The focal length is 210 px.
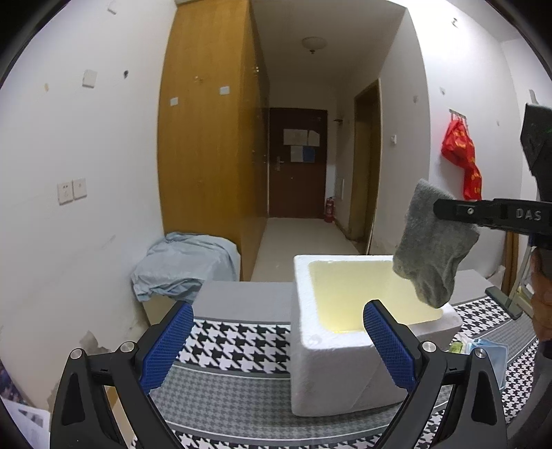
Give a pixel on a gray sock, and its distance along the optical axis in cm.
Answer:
[433, 252], 16.2 cm

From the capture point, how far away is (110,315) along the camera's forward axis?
2.587 ft

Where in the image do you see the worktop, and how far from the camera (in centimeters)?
(221, 390), 24.5 centimeters

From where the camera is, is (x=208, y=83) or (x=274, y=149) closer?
(x=208, y=83)

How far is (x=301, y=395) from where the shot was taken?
0.179 metres

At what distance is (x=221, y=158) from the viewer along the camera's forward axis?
4.048 feet

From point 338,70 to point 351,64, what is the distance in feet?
1.145

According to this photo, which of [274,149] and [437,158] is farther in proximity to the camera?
[274,149]

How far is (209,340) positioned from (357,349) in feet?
0.944

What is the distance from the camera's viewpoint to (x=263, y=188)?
2.989 metres

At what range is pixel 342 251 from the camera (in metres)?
2.541

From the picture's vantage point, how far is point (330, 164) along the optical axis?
11.692 ft

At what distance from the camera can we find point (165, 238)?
1.380 metres

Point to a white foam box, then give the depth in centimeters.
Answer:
(331, 366), 15.5 centimeters

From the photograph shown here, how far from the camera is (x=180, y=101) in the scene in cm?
108.1

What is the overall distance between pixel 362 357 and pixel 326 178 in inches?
149.56

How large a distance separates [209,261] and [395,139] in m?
1.762

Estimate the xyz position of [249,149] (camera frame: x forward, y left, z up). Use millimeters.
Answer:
(1678, 234, 772)

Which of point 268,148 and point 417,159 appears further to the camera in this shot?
point 268,148

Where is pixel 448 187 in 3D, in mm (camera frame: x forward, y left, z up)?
(1116, -1219, 376)
